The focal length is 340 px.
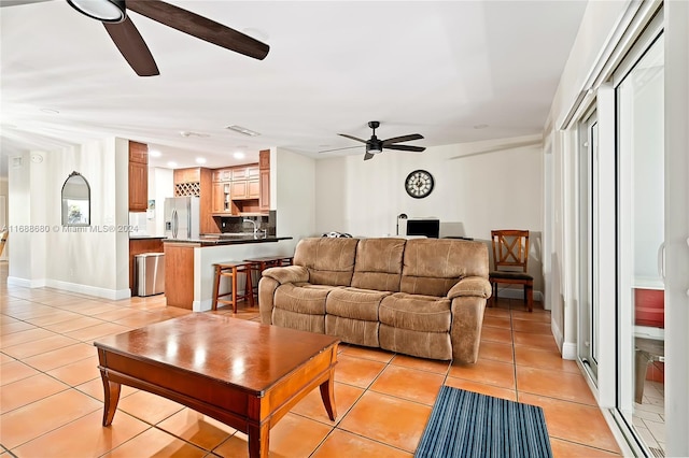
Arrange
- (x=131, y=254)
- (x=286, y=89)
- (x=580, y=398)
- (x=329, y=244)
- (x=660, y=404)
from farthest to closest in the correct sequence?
(x=131, y=254) → (x=329, y=244) → (x=286, y=89) → (x=580, y=398) → (x=660, y=404)

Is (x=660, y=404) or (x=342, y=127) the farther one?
(x=342, y=127)

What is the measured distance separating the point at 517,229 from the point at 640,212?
11.6 feet

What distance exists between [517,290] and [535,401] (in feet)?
11.1

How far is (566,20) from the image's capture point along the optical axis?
7.34 feet

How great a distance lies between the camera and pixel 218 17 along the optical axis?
2.20 m

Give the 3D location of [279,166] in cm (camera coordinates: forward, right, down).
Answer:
(598, -116, -112)

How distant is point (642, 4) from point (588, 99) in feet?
3.37

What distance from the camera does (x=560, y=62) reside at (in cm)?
280

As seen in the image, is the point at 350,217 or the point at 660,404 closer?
the point at 660,404

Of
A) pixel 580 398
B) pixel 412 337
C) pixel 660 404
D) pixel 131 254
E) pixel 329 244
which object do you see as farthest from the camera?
pixel 131 254

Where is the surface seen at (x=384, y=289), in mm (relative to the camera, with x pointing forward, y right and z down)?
(3637, 436, 657)

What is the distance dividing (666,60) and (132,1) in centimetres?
211

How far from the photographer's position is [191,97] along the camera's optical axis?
3.53 metres

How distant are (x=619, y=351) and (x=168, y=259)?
503 cm

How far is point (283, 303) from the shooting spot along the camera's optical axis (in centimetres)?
348

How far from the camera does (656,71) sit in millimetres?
1745

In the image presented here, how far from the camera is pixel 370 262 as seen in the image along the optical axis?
12.5 ft

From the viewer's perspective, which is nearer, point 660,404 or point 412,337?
point 660,404

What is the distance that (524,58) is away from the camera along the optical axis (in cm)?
274

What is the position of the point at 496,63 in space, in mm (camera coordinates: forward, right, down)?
(2838, 1284, -1393)

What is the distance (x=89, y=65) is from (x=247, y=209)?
17.0 ft

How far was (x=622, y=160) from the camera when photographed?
6.63ft
